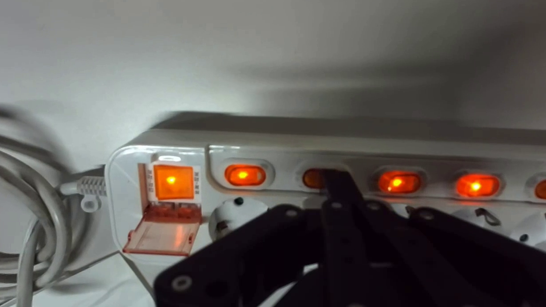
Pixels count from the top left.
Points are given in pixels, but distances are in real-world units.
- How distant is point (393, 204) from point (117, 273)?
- Straight line: 19.9 cm.
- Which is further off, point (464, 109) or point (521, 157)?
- The farther one is point (464, 109).
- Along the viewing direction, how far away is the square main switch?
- Around 18.2 cm.
